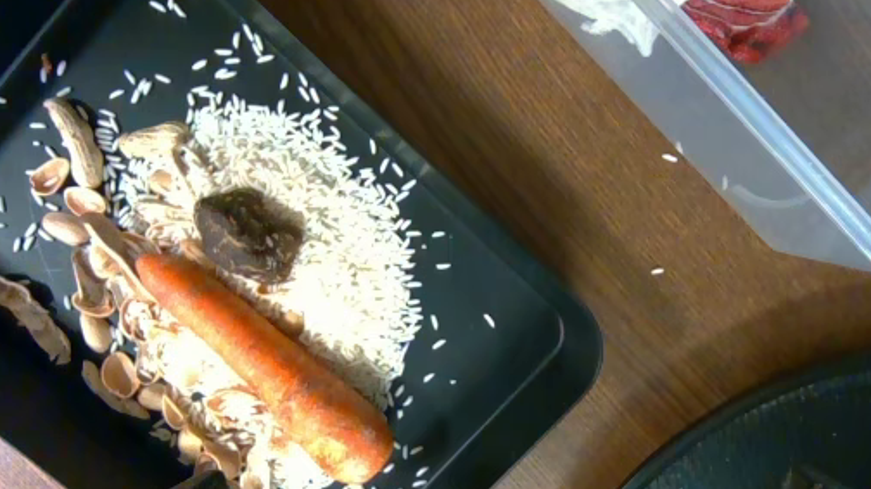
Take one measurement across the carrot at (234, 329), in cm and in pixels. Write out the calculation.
Actual size ≈ 12.9 cm
Edges: (155, 254), (381, 469)
Size in pixels = √((381 − 155)² + (469 − 254)²) = 312 px
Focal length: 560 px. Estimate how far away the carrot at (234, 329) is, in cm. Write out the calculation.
Distance = focal length × actual size ÷ size in pixels = 560 × 12.9 ÷ 312 = 23.2 cm
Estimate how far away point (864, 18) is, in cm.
24.1
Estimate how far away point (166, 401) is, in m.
0.242
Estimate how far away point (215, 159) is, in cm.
23.4
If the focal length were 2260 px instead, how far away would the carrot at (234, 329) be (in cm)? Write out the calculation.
Distance = focal length × actual size ÷ size in pixels = 2260 × 12.9 ÷ 312 = 93.4 cm
